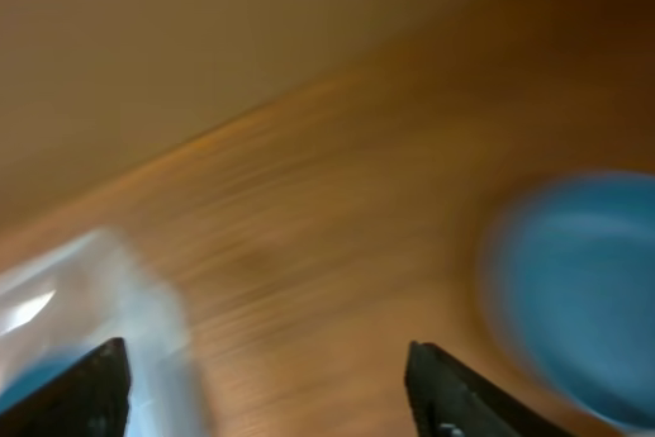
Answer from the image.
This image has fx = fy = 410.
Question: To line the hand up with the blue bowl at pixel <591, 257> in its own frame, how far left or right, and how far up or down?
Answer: 10.9 inches to the right / 4.8 inches down.

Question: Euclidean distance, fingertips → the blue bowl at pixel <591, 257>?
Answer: Roughly 15.3 inches.

